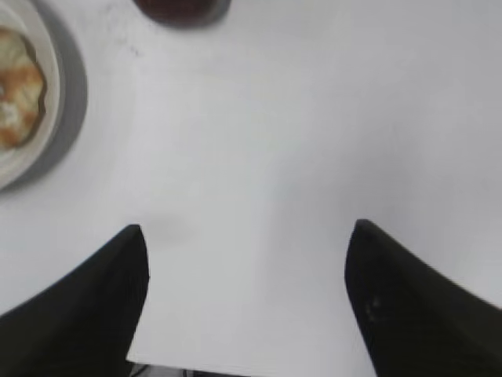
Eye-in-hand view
Operator: Compute the distance along the gripper's forward axis from the finger tips to the plate. Reply in plain English.
Robot: The plate: 21.8 cm.
